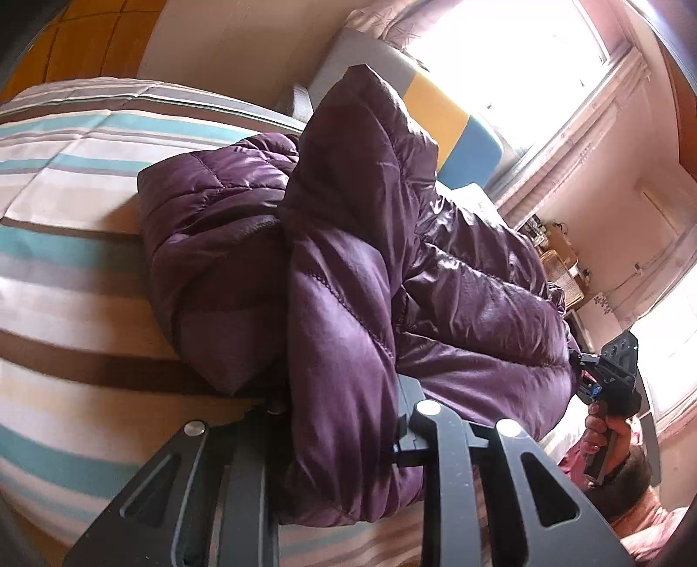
<question>Range to the point at (245, 326)?</question>
<answer>about 0.095 m</answer>
<question>How far from the camera would you say the point at (365, 264) is?</question>
<answer>about 0.091 m</answer>
<question>Check whether the distance from the camera to the point at (274, 346) is below 0.21 m.</question>
<answer>yes</answer>
<question>Which object lies further away from the lens, the point at (376, 395) or the point at (402, 192)?</question>
<answer>the point at (402, 192)</answer>
<question>Compute the depth of the point at (188, 401) in camera coordinates.</question>
<answer>about 0.095 m</answer>
<question>Estimate the distance between the camera and the point at (218, 254).</question>
<answer>about 0.095 m</answer>
<question>From the point at (365, 264), how far is the point at (218, 254)?</question>
<answer>about 0.057 m</answer>
